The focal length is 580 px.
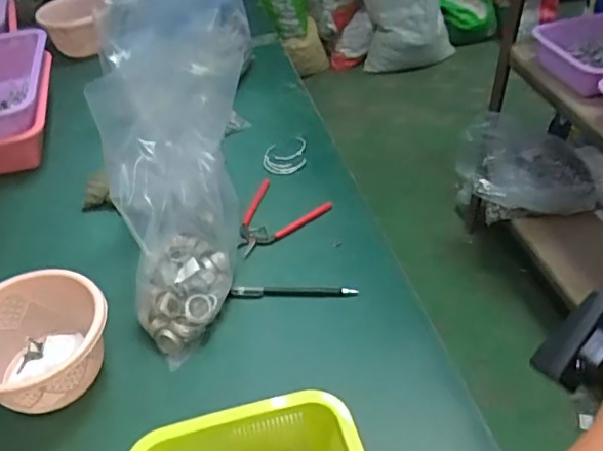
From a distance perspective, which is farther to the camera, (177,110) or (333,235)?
(177,110)

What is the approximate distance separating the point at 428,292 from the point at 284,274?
3.513 feet

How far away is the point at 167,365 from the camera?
0.621 metres

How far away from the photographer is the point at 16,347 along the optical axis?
24.48 inches

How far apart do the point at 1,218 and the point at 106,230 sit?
0.536 feet

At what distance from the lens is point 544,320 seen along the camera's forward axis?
153.0 centimetres

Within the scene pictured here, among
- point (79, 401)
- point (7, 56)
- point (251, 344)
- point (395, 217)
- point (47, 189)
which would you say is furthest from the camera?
point (395, 217)

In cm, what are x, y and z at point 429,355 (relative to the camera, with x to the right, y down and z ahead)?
(13.8, 14.0, 62.6)

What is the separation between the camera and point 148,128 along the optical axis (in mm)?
661

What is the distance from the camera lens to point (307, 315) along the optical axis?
0.670m

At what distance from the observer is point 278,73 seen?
1.097 metres

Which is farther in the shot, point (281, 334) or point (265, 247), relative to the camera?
point (265, 247)

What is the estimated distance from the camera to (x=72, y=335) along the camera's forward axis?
0.644 meters

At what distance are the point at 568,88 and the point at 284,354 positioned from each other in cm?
87.5

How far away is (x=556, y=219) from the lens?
147.0 centimetres

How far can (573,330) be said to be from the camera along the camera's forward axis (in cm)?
40.3

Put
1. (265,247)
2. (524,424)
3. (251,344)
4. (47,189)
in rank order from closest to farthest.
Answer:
1. (251,344)
2. (265,247)
3. (47,189)
4. (524,424)

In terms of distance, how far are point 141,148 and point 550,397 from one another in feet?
3.761

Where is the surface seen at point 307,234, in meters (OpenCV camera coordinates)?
(0.007, 0.011, 0.756)

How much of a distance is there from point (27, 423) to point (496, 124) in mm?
1271

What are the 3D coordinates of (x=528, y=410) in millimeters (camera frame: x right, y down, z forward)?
(528, 430, 1351)

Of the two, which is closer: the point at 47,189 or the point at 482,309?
the point at 47,189

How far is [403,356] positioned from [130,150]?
0.371 m
